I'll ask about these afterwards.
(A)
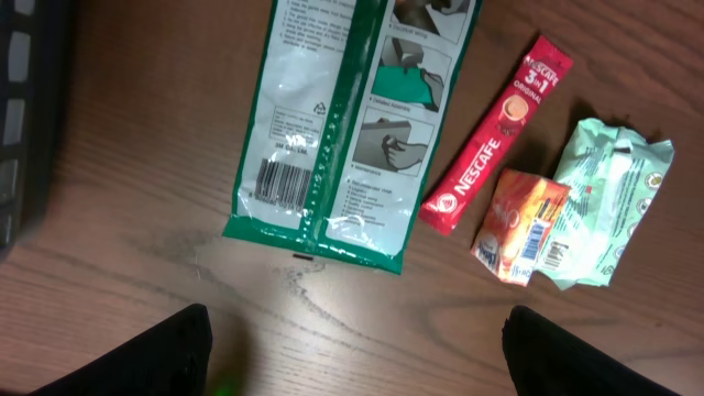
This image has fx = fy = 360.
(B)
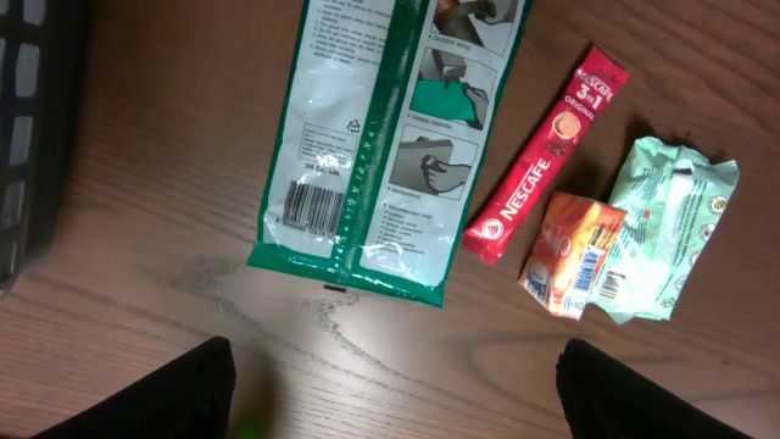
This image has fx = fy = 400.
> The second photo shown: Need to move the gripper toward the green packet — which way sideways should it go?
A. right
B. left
A.
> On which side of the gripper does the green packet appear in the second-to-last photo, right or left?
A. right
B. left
A.
